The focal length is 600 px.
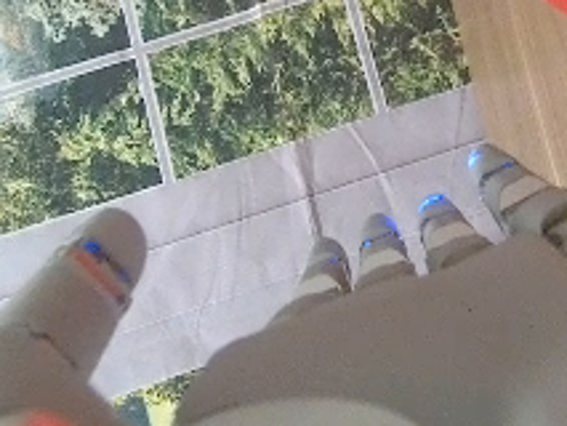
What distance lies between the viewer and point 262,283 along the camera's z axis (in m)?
0.529

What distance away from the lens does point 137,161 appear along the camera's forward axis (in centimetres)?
54.4

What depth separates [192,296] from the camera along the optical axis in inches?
21.10

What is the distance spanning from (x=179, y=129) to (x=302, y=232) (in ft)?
0.452

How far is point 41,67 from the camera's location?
0.557 m

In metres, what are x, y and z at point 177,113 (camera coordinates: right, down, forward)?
(-0.092, -0.084, 0.540)

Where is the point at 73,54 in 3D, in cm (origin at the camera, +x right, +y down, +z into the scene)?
(-18.7, -13.4, 55.4)

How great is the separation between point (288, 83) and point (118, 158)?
0.531 ft

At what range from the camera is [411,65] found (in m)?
0.512

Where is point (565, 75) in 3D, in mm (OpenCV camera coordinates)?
(145, -64, 284)

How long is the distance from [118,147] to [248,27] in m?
0.151

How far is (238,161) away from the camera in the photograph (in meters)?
0.531

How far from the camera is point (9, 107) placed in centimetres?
56.1

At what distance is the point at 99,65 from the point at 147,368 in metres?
0.248

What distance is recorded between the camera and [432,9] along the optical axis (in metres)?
0.509

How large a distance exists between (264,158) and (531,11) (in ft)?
0.896

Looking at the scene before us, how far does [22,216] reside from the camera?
55.7 centimetres

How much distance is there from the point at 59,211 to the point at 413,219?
0.309 m
